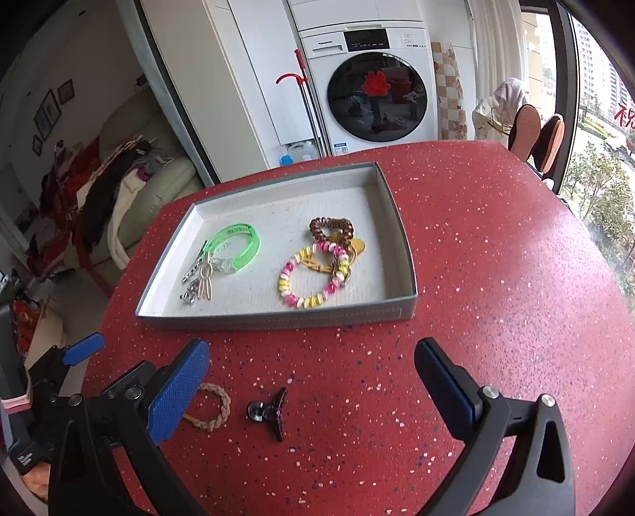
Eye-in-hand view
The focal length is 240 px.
[INFO] depth to point (252,181) (millimetres): 425
[INFO] depth to point (140,130) (millimetres): 1020
[INFO] depth to point (401,81) (millimetres): 831
[INFO] depth to point (200,107) (millimetres): 771
[INFO] depth to point (314,377) (millimetres): 180
[INFO] depth to point (511,201) (millimetres): 238
[INFO] 3D distance between point (140,130) and point (200,107) (millimetres): 646
